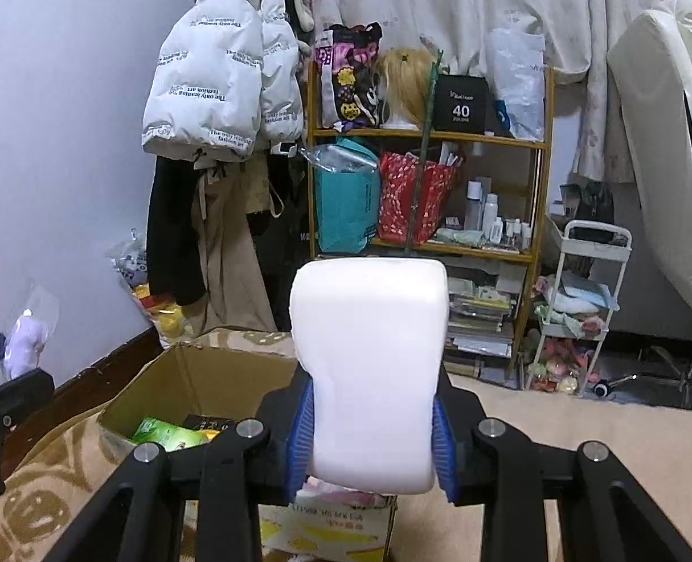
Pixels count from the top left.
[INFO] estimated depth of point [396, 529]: 10.1 in.
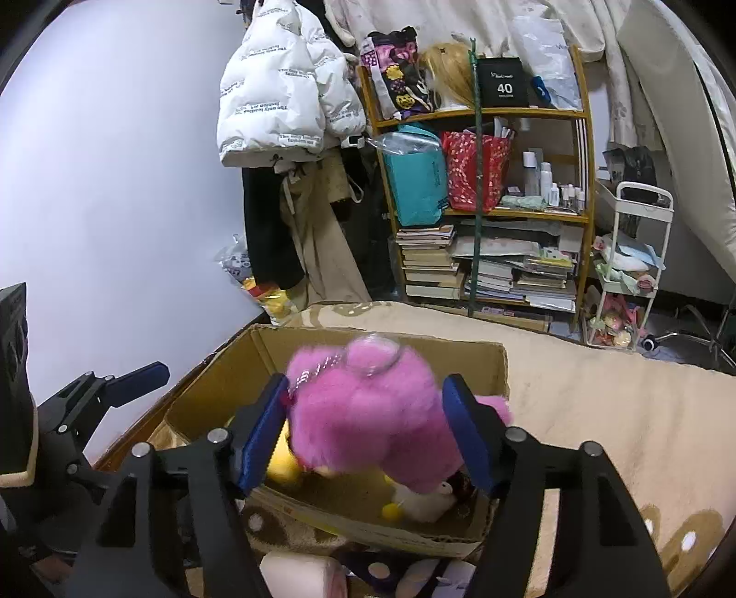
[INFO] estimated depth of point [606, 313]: 28.0 in.
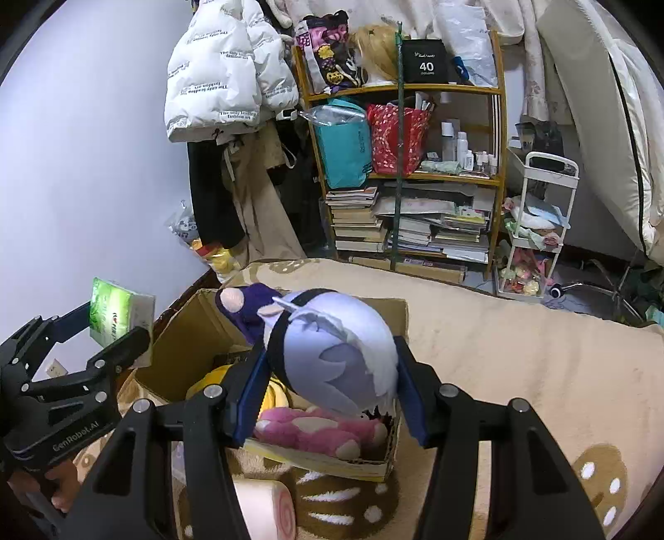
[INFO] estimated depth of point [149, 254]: 35.8 in.
